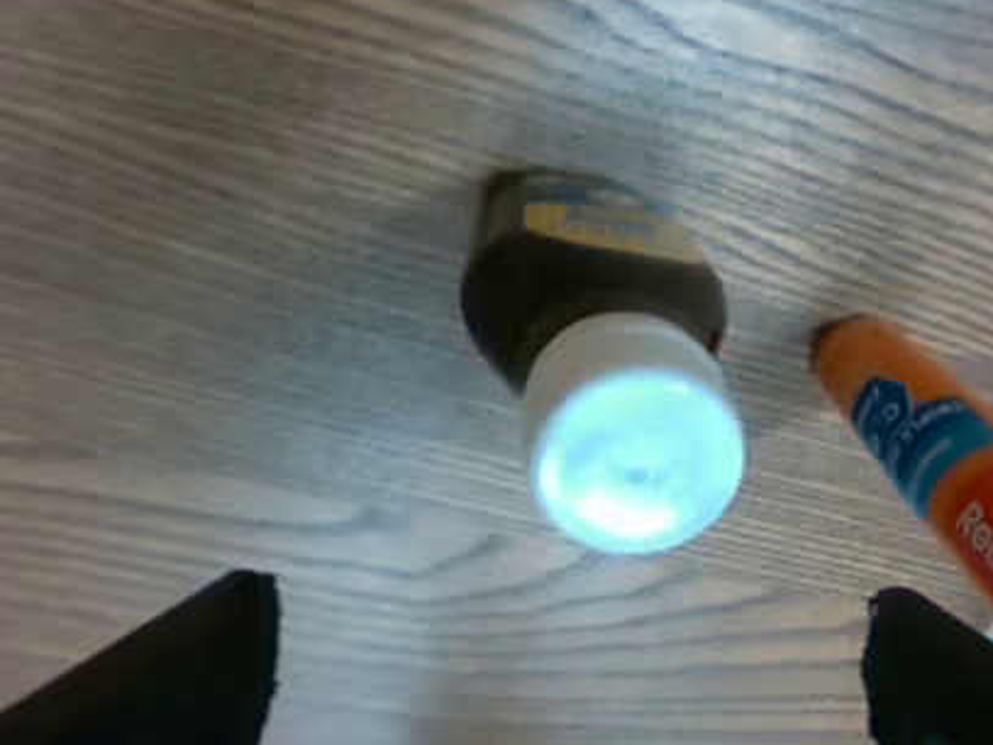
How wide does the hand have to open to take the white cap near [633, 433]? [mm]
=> 27 mm.
